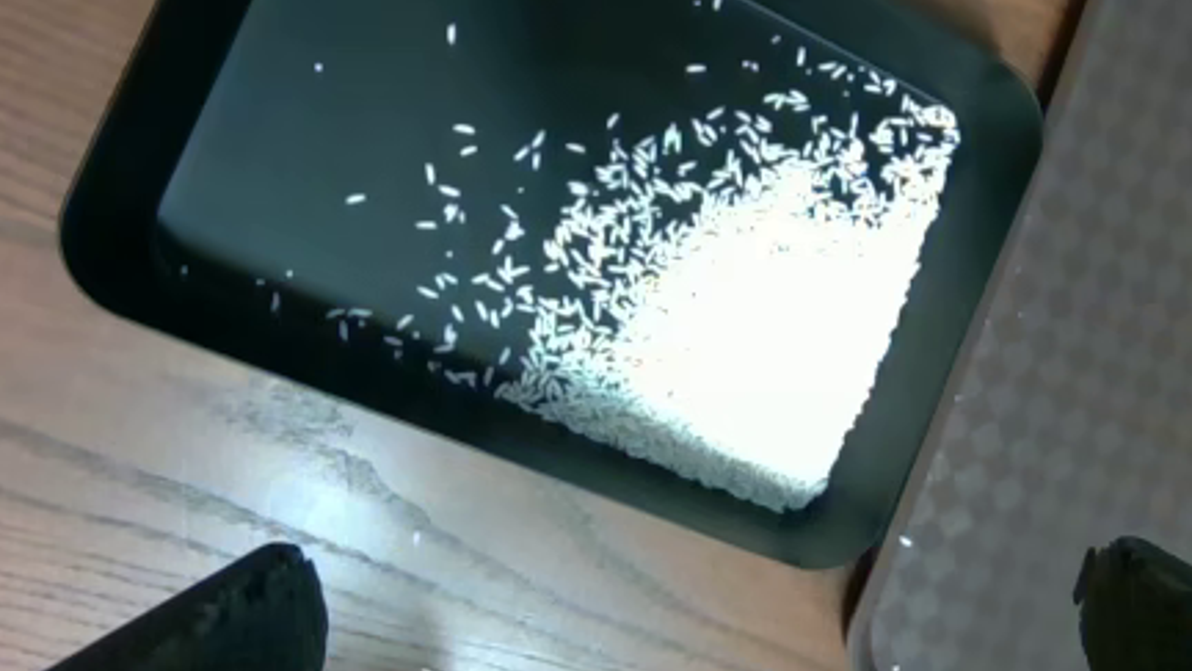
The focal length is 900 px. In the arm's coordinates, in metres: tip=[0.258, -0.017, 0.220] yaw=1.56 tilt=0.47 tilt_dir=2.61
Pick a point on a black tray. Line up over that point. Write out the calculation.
Black tray: at (244, 136)
Going straight down, the gripper lands at: (535, 334)
Gap right in the image ≈ -0.095 m
Gap up in the image ≈ 0.067 m
Image right, in the arm's axes = (cos(yaw), sin(yaw)) = (cos(1.56), sin(1.56)) = (0.011, 1.000)
Image up, in the arm's axes = (-sin(yaw), cos(yaw)) = (-1.000, 0.011)
Move = gap right × image right + gap up × image up = -0.095 × (0.011, 1.000) + 0.067 × (-1.000, 0.011) = (-0.068, -0.094) m
Target = tip + move = (0.258, -0.017) + (-0.068, -0.094) = (0.190, -0.111) m
Length of the move = √((-0.068)² + (-0.094)²) = 0.116 m
Lined up already (within 0.02 m)? 0.116 ≥ 0.02, so no
